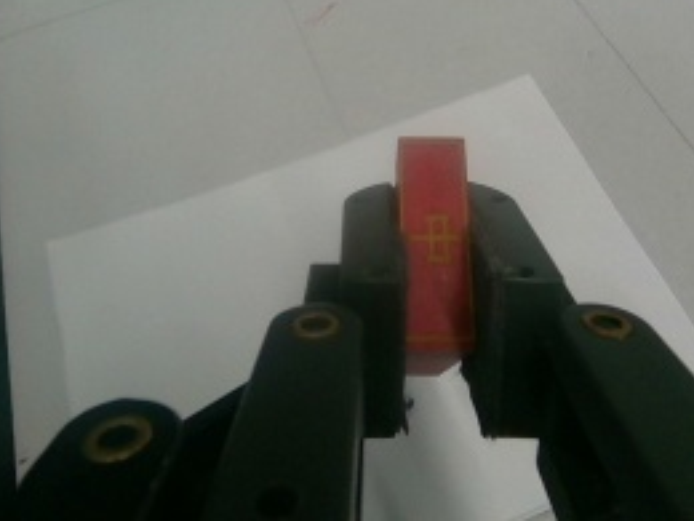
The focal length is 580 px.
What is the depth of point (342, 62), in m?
0.193
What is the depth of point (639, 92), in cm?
17.9
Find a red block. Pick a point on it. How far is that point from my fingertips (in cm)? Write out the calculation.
Where the fingertips would meet: at (418, 233), depth ~ 11.2 cm
Red block: at (436, 252), depth ~ 9.0 cm
Forward = object depth - fingertip depth = 9.0 - 11.2 = -2.2 cm
Right of the fingertips ~ 0.1 cm
Down from the fingertips ~ 0.2 cm
Distance = sqrt(forward**2 + right**2 + down**2) = sqrt((-2.2)**2 + 0.1**2 + 0.2**2) = 2.2 cm
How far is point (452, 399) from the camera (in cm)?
13.8
